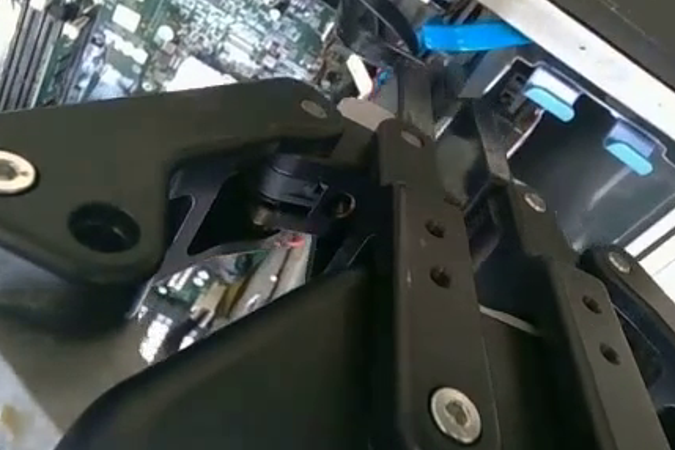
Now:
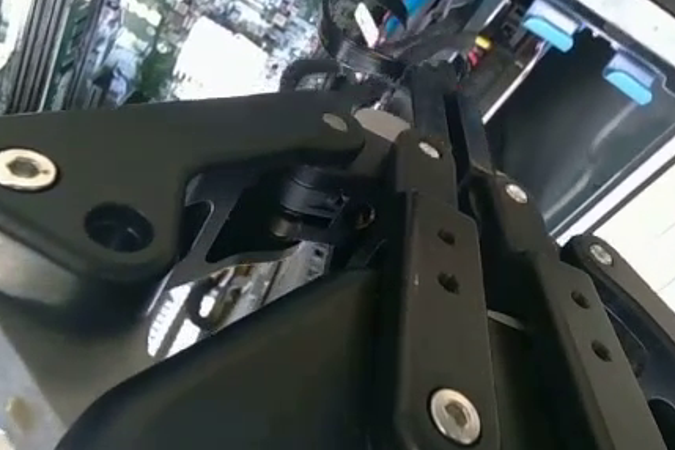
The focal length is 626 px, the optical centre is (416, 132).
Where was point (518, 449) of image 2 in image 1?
on the gripper
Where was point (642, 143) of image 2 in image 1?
[640, 211]
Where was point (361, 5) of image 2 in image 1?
[354, 55]
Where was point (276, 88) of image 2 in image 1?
hidden
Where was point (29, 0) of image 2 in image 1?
[10, 35]
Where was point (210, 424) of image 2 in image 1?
on the gripper
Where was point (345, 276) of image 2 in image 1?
on the gripper
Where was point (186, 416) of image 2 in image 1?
on the gripper
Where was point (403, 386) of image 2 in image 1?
on the gripper
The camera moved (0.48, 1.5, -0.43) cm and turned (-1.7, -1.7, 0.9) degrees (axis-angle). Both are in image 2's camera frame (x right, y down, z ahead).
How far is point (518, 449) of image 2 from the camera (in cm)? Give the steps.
Match in image 1: it moves with the camera, so can't triangulate
Depth by eye ≈ 7.4 cm
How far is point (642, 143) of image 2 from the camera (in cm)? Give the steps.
Match in image 1: (640, 211)
Lens distortion: small
Without the rotation = (640, 211) rotated by (1.7, 1.7, -0.9) degrees = (662, 189)
Shift in y = 189 - 143 = 46 px
Pixels from centre = 189 - 132 = 57 px
Depth = (focal length * move down - pixels from centre * move ahead) / shift = (626 * 1.5 - 57 * (-0.43)) / 46 = (939 - (-24.51)) / 46 = 963.51 / 46 = 20.9 cm
